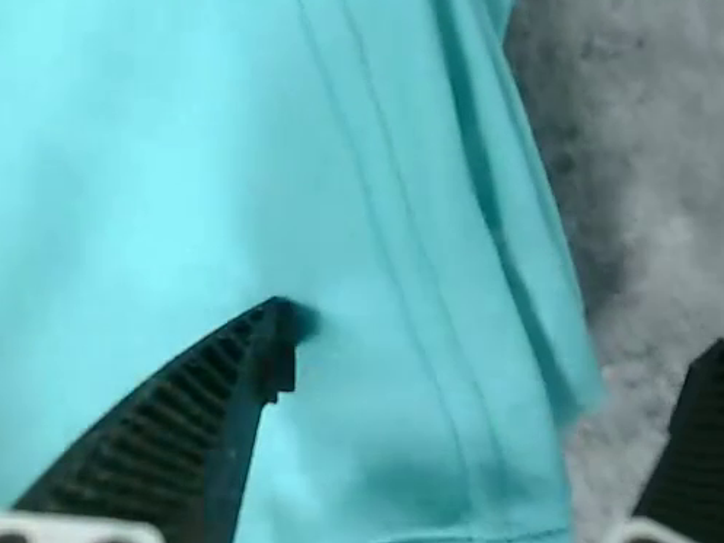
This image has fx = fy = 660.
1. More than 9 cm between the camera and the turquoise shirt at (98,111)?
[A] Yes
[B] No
[A]
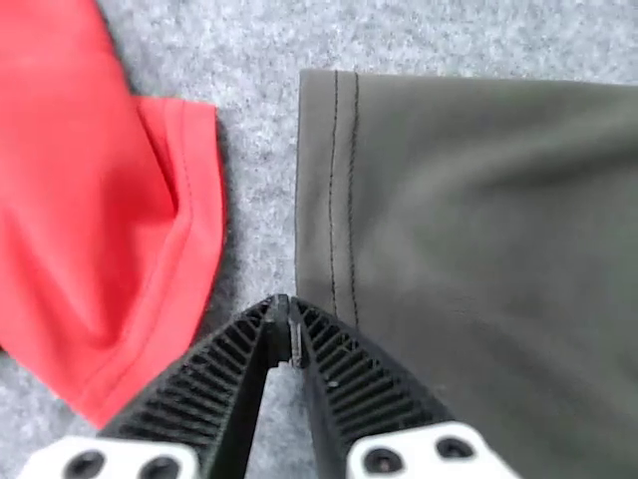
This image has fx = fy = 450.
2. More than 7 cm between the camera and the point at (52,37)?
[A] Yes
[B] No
[A]
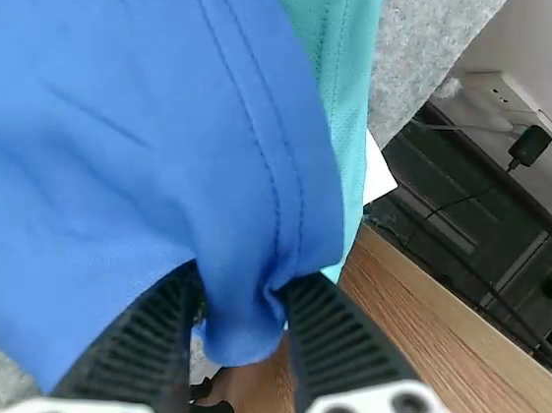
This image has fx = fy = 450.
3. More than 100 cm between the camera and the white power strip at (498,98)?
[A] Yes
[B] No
[B]
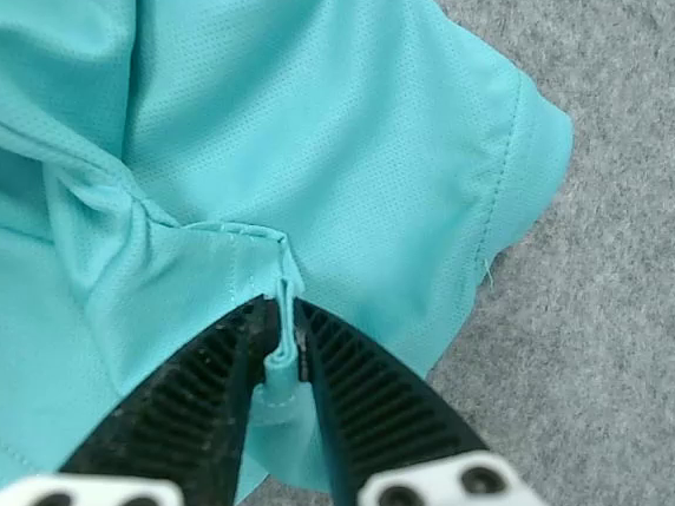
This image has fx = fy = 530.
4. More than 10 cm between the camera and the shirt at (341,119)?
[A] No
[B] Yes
[B]
